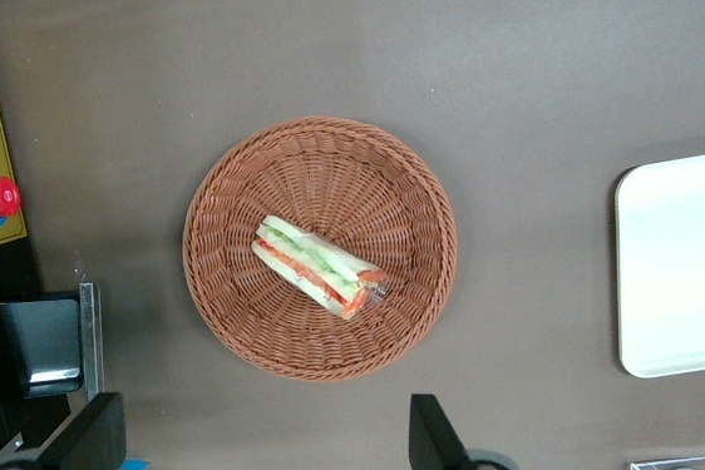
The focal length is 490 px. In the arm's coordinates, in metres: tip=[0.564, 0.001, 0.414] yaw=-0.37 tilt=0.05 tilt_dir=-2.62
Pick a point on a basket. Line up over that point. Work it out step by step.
Basket: pixel (338, 177)
Going straight down, the gripper lands at: (305, 219)
Gap right in the image ≈ 0.036 m
Gap up in the image ≈ 0.047 m
Image right, in the arm's axes = (cos(yaw), sin(yaw)) = (cos(-0.37), sin(-0.37)) = (0.932, -0.362)
Image up, in the arm's axes = (-sin(yaw), cos(yaw)) = (0.362, 0.932)
Move = gap right × image right + gap up × image up = 0.036 × (0.932, -0.362) + 0.047 × (0.362, 0.932) = (0.051, 0.031) m
New position = tip + move = (0.564, 0.001) + (0.051, 0.031) = (0.615, 0.032) m
Length of the move = √(0.051² + 0.031²) = 0.060 m
Lined up before moving (within 0.02 m)? 0.060 ≥ 0.02, so no
